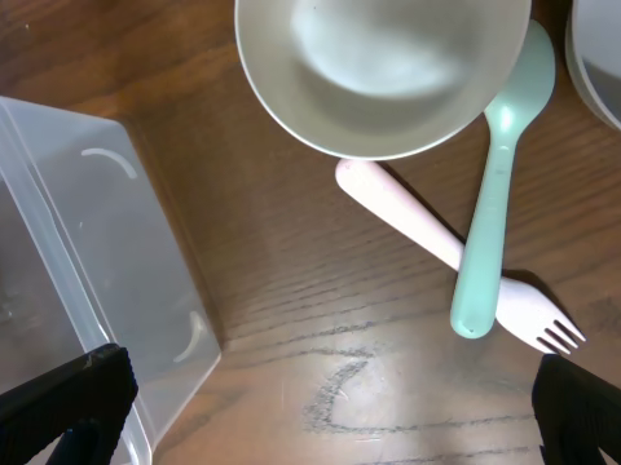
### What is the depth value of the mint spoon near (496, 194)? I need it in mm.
207 mm.

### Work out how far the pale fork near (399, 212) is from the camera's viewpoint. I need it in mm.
221 mm.

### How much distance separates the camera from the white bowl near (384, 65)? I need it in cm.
21.3 cm.

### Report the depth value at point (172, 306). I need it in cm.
22.9 cm.

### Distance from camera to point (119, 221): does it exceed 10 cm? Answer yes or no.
Yes.

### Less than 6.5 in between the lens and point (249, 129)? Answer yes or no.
No.

